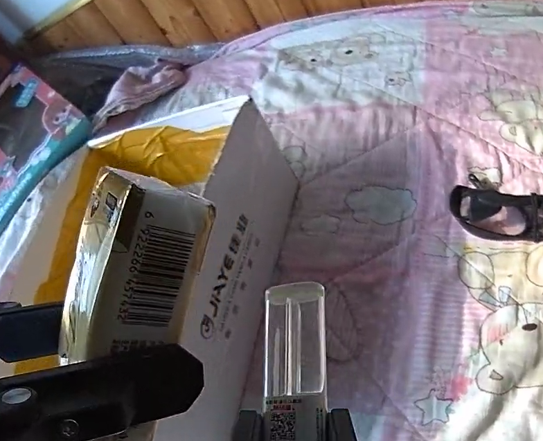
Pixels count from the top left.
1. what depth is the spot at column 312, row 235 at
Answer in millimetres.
It's about 404 mm away.
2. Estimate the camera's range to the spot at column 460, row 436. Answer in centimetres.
It's roughly 24.1 cm from the lens.
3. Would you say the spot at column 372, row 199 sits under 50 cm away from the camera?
yes
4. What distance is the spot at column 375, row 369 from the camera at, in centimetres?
About 29.9 cm from the camera.
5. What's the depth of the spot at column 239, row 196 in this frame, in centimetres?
That's 34.3 cm.
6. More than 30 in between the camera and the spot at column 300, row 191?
no
